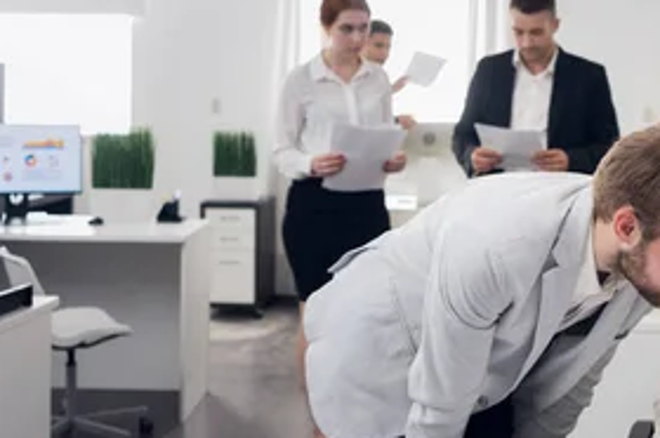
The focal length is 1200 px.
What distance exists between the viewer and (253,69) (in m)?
8.21

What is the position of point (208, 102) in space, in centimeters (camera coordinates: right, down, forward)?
(-82, -80, 827)

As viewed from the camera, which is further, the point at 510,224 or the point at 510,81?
the point at 510,81

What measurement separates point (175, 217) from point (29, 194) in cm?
69

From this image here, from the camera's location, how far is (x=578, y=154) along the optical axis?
13.7 ft

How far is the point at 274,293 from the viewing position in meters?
8.29

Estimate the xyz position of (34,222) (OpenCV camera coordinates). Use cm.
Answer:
(-132, 1, 556)

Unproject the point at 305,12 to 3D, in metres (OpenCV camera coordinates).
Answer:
(-0.17, -1.38, 8.06)

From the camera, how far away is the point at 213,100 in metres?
8.26

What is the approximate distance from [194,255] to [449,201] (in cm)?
354

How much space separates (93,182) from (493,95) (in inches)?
83.2

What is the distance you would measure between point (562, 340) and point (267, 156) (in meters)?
6.42

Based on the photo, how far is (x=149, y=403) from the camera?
17.8ft

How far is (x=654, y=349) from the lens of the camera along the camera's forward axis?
11.4 ft

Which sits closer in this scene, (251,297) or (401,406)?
(401,406)

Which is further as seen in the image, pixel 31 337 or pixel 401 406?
pixel 31 337

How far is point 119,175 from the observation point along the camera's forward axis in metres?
5.62

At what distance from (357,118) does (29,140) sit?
1.88m

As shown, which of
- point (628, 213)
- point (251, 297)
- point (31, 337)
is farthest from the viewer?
point (251, 297)

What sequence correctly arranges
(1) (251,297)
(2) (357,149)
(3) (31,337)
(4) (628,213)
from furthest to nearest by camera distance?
(1) (251,297) > (2) (357,149) > (3) (31,337) > (4) (628,213)

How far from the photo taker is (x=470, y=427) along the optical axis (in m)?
2.16

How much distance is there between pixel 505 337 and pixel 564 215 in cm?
22

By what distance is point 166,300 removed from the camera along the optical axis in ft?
18.1
